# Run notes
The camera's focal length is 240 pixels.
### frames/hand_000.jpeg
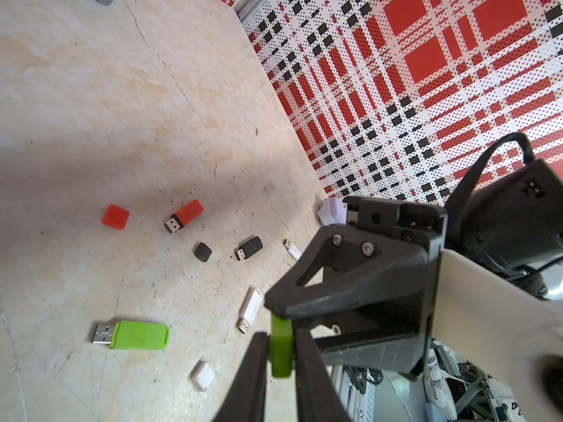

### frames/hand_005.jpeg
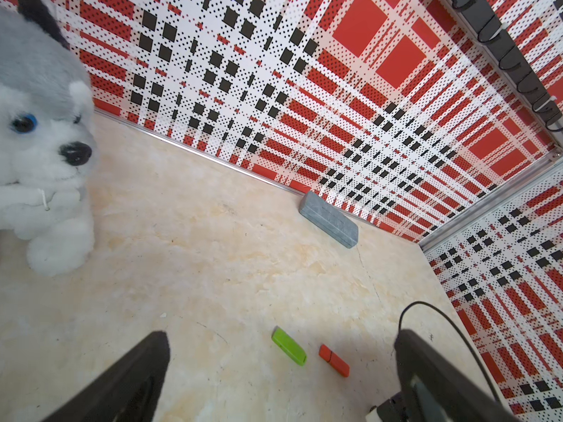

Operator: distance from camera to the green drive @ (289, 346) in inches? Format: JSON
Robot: {"estimate_in": 13.7}
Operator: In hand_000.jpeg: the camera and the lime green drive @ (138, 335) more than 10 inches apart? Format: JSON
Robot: {"estimate": false}
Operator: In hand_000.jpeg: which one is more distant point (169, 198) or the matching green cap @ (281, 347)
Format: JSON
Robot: {"estimate": "point (169, 198)"}
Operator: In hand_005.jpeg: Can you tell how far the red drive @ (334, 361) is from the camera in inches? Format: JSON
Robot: {"estimate_in": 14.7}
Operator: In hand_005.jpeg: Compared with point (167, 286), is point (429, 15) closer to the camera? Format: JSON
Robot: {"estimate": false}
